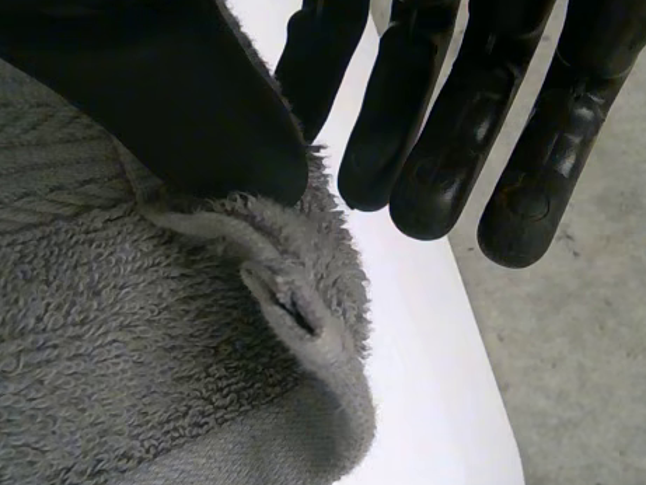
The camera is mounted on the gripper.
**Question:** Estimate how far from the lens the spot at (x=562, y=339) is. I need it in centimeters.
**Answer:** 51cm.

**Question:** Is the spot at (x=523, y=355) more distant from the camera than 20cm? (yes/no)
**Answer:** Yes.

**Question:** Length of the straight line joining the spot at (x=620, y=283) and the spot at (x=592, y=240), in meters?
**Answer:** 0.05m.

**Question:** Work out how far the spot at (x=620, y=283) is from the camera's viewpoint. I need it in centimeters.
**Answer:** 48cm.

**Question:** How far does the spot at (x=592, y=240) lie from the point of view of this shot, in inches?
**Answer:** 19in.

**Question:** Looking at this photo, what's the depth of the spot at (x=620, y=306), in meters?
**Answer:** 0.49m.

